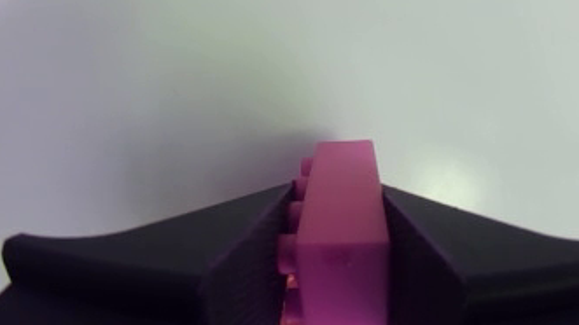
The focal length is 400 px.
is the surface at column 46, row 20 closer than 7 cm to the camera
no

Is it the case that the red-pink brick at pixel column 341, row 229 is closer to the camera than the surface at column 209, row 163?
yes

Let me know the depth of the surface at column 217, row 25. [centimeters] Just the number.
14.6

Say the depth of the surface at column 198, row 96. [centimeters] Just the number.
14.8

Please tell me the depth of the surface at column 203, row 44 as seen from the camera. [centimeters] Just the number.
14.7

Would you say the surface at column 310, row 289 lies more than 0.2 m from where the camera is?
no

